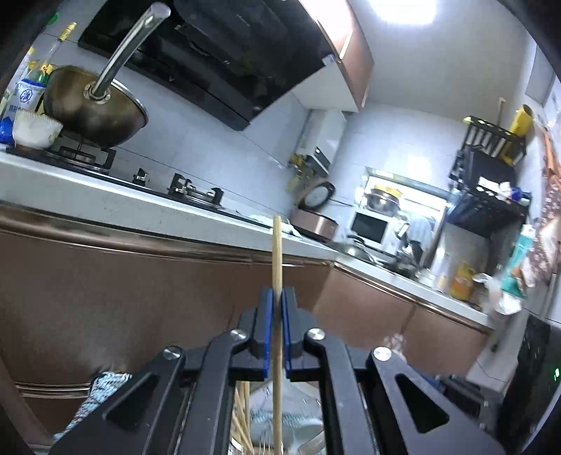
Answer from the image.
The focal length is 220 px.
The distance between the lens and the point at (419, 121) is 1.33 m.
The camera sees the point at (278, 131) at a depth of 1.22 m.
Looking at the point at (345, 260) and the point at (382, 142), the camera sits closer to the point at (345, 260).
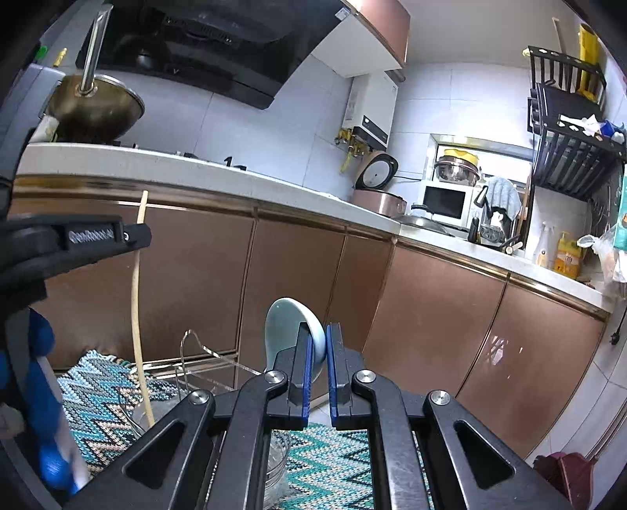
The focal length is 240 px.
The distance between the lens and the point at (196, 192) is 0.35 m.
The camera sees the point at (418, 151) at a depth of 1.35 m.
Looking at the point at (406, 208) and the point at (293, 62), the camera sits closer to the point at (293, 62).
